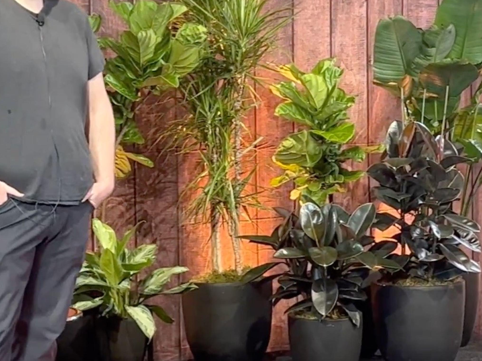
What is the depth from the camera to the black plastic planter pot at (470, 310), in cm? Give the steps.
Edge pixels: (471, 272), (469, 343)
Actual size parallel to the image plane ≈ 31.6 cm
Size in the image = √((471 - 469)² + (343 - 272)²) = 71 px
Focal length ≈ 920 px
Depth = focal length · actual size / size in the image = 920 · 31.6 / 71 = 409.5 cm
